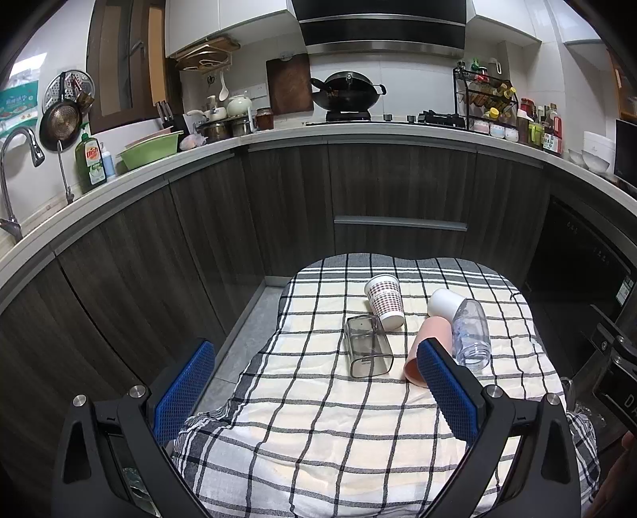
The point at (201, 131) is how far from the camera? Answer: approximately 123.8 cm
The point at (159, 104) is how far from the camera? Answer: approximately 87.3 cm
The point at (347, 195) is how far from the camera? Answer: approximately 97.1 cm
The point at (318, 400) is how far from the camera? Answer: approximately 33.6 cm
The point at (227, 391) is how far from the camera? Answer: approximately 84.3 cm
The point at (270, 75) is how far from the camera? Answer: approximately 114.6 cm
